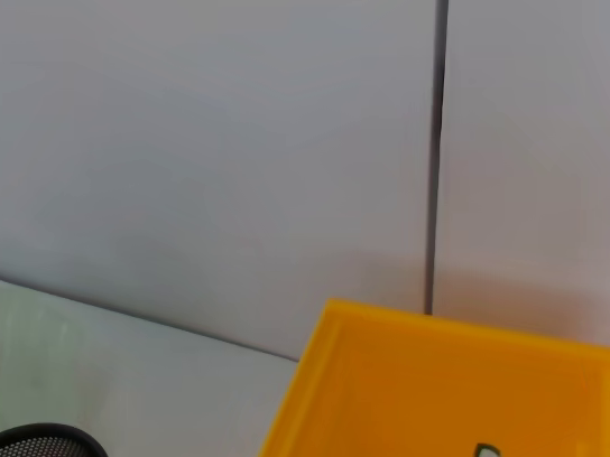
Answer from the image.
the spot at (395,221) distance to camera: 37.4 centimetres.
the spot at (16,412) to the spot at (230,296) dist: 16.4 centimetres.
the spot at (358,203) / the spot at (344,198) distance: 0.8 centimetres.
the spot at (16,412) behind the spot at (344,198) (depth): 8.4 centimetres.
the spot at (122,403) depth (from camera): 46.3 centimetres.
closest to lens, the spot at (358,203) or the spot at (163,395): The spot at (358,203).
